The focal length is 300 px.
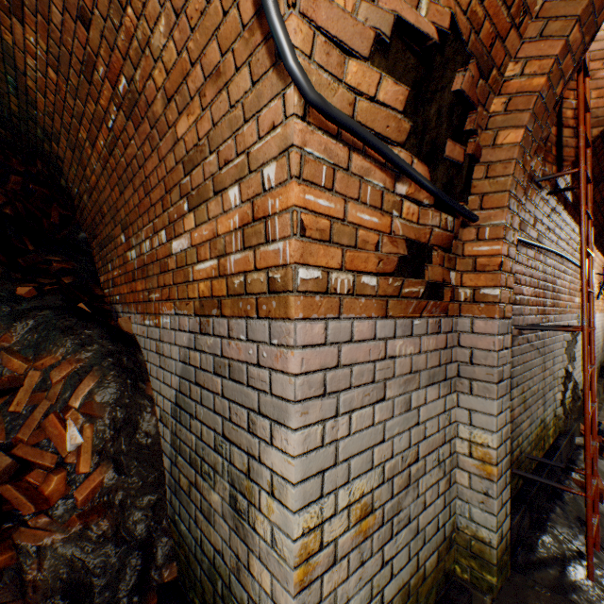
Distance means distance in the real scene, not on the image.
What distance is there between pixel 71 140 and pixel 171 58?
220 centimetres

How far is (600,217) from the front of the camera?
466cm

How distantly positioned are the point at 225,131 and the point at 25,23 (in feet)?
7.12

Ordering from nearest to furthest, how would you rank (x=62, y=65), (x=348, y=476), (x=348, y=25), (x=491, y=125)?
(x=348, y=25) → (x=348, y=476) → (x=491, y=125) → (x=62, y=65)

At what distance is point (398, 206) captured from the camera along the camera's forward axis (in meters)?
1.38

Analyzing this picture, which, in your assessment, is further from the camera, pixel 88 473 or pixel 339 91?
pixel 88 473

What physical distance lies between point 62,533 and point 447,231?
9.01 ft

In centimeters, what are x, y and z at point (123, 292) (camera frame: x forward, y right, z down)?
(295, -175, -10)

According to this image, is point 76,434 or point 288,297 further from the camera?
point 76,434

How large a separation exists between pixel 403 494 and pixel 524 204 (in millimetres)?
2495

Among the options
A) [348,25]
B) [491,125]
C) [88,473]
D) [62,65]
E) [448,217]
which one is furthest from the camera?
[62,65]

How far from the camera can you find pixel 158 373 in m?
2.14

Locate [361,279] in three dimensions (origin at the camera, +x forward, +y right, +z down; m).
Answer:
(1.23, 0.24, -0.09)

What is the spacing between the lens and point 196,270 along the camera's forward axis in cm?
160

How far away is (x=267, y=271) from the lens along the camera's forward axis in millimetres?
1111

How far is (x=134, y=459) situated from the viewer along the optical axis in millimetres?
1893

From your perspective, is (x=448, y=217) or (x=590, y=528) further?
(x=590, y=528)

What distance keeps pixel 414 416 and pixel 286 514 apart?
2.67 ft

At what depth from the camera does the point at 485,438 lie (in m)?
1.74

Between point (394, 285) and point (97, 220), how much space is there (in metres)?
3.60

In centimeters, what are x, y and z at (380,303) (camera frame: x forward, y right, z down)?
(133, 35, 1)

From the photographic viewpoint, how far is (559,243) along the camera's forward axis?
3672 millimetres

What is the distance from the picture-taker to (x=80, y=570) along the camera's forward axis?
1.64m
